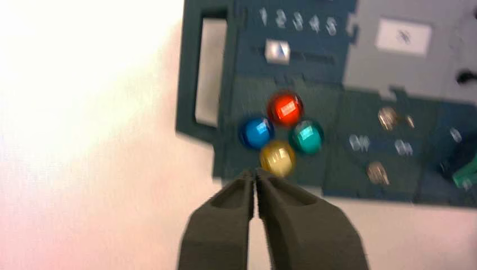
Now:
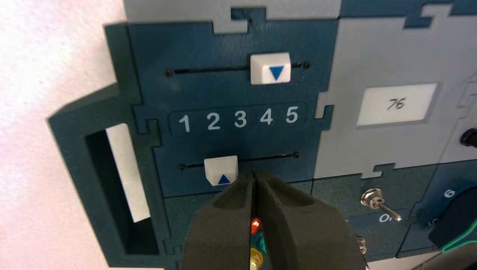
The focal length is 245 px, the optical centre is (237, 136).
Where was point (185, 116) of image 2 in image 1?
[264, 8]
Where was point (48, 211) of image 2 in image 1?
[116, 127]
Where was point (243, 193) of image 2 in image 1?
on the gripper
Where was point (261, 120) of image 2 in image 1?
[311, 24]
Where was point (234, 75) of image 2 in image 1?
out of view
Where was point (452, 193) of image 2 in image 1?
[458, 134]
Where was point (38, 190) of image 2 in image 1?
[117, 105]
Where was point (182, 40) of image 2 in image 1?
out of view
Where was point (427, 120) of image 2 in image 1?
[426, 55]
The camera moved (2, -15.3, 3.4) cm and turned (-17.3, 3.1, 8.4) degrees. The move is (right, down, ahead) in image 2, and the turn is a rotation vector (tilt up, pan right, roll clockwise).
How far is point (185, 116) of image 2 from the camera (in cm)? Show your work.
In image 1: (264, 8)
Lens distortion: small
Corrected for the turn = (264, 8) rotated by (17.3, -3.1, -8.4) degrees = (226, -110)
Disparity in y = -110 - 116 = -226 px
Pixels from centre = -110 - 136 = -246 px
Depth = (focal length * move down - pixels from centre * move ahead) / disparity = (245 * (-15.3) - (-246) * 3.4) / (-226) = (-3748.5 - (-836.4)) / (-226) = -2912.1 / (-226) = 12.9 cm
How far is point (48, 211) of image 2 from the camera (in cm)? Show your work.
In image 1: (116, 127)
Lens distortion: small
Corrected for the turn = (116, 127) rotated by (17.3, -3.1, -8.4) degrees = (87, 69)
Disparity in y = 69 - 211 = -142 px
Pixels from centre = 69 - 136 = -67 px
Depth = (focal length * move down - pixels from centre * move ahead) / disparity = (245 * (-15.3) - (-67) * 3.4) / (-142) = (-3748.5 - (-227.8)) / (-142) = -3520.7 / (-142) = 24.8 cm
